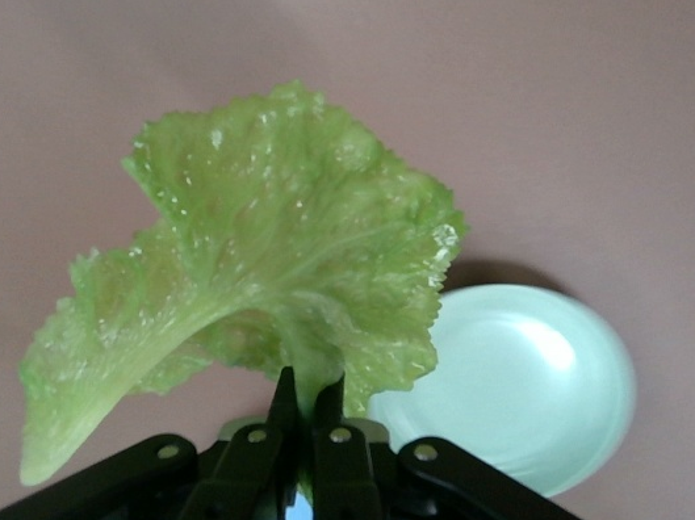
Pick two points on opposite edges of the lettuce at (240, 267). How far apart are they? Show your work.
Real span ≈ 12.4 cm
Endpoints: (57, 306), (463, 220)
Span in the image = √((463 − 57)² + (306 − 220)²) = 415 px
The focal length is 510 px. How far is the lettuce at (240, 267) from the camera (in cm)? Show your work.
Distance = focal length × real span / span in the image = 510 × 12.4 / 415 = 15.2 cm
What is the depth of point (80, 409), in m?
0.143
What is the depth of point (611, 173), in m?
0.364
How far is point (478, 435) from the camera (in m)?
0.422
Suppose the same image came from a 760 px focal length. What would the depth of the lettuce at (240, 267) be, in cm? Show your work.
Distance = focal length × real span / span in the image = 760 × 12.4 / 415 = 22.7 cm
